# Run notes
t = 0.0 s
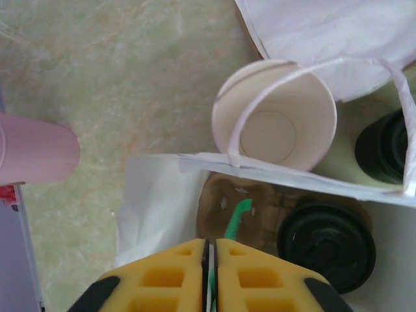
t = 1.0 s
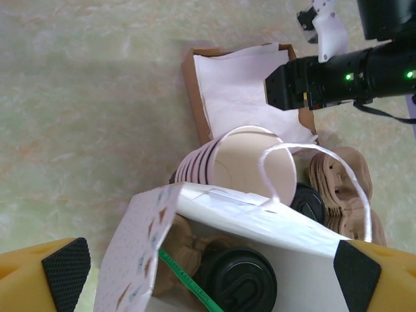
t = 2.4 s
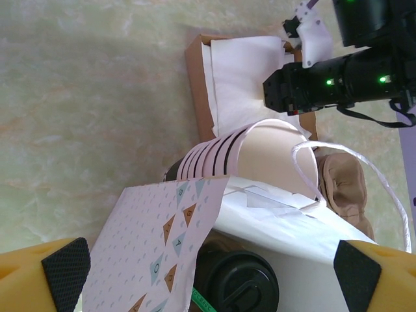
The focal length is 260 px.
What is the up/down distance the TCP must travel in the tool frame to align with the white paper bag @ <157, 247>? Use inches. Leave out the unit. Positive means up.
-1.8
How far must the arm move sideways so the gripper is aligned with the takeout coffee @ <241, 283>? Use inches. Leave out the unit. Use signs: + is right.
1.2
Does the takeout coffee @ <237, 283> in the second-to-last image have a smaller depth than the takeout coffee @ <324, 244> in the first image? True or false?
False.
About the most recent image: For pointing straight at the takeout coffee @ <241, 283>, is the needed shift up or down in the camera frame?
down
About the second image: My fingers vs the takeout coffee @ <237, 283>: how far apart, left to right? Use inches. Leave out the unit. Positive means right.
1.1
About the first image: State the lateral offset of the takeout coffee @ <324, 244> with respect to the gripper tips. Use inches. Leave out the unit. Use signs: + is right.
4.2
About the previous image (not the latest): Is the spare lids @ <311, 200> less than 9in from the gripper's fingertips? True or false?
False.
